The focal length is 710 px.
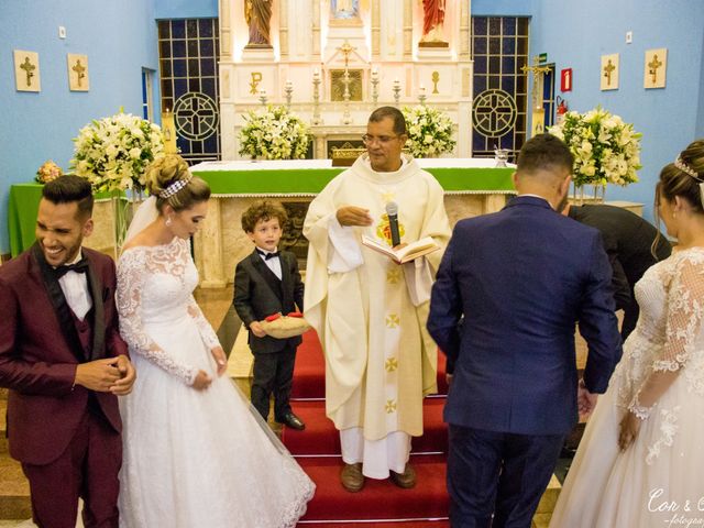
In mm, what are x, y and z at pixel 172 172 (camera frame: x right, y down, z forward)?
(-730, -373, 2887)

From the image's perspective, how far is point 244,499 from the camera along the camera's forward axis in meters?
3.10

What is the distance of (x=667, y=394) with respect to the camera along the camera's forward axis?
9.11ft

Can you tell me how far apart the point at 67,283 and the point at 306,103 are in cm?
993

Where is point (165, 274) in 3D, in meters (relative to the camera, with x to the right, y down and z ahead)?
(-0.77, 0.04, 2.92)

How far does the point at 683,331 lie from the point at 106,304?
7.08 feet

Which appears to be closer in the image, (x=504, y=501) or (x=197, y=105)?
(x=504, y=501)

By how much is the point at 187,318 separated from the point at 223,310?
135 inches

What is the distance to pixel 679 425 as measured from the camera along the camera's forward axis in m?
2.73

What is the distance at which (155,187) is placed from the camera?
290 cm

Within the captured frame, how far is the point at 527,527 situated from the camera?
9.30 feet

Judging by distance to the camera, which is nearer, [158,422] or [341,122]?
[158,422]

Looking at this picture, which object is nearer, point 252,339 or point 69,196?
point 69,196

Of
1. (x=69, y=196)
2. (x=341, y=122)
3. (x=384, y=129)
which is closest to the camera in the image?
(x=69, y=196)

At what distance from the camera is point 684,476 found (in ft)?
8.86

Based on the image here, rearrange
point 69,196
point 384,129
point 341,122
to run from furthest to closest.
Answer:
point 341,122
point 384,129
point 69,196

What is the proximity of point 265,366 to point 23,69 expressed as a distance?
21.0 ft

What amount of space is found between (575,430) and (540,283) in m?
2.59

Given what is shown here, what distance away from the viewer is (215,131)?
1343 centimetres

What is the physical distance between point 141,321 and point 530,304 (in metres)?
1.54

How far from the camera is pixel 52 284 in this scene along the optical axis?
253 cm

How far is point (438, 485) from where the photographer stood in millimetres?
3746

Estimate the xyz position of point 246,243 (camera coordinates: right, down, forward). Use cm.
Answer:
(-109, -21, 741)
